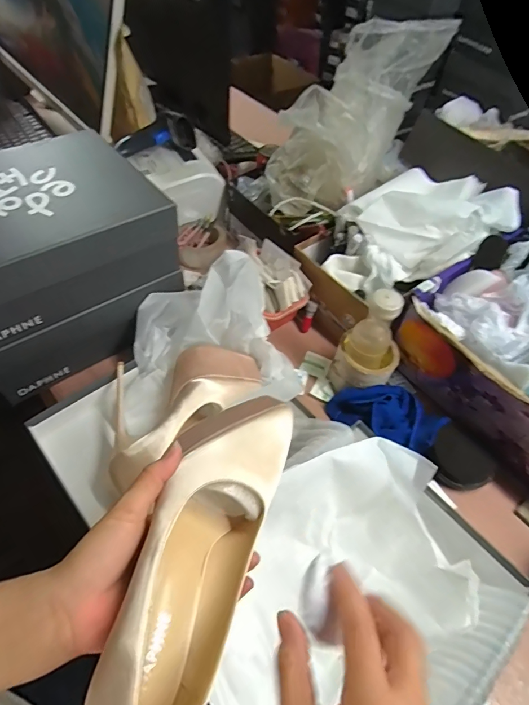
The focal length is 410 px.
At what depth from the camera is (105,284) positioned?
562 millimetres

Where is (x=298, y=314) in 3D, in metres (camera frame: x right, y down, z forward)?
(0.060, -0.066, 0.731)

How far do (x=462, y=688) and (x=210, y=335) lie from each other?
18.30 inches

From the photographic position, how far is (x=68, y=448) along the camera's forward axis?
58.7cm

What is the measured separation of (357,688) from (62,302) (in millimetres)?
506

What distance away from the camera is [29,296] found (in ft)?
1.619

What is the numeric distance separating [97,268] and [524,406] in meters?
0.563

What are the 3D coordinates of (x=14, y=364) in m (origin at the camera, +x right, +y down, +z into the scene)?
(-0.331, 0.015, 0.550)

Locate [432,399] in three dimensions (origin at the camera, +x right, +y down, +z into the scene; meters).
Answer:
(0.262, 0.073, 0.648)

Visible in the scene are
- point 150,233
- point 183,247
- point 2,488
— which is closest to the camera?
point 150,233

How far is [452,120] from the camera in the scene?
0.789 meters

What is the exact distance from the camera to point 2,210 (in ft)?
1.667

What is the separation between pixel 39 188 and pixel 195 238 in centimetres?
32.6

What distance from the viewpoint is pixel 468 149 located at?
79.9 cm

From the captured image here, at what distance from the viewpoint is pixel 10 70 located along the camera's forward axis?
1038mm

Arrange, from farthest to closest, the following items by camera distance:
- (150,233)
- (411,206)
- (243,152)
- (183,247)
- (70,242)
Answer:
(243,152) > (183,247) > (411,206) > (150,233) > (70,242)

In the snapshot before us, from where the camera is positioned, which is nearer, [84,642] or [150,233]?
[84,642]

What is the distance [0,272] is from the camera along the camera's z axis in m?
0.454

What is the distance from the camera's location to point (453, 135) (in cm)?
79.9

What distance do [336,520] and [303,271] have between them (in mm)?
412

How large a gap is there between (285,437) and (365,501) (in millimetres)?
197

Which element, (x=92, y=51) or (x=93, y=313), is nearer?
(x=93, y=313)

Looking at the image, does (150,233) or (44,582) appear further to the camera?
(150,233)
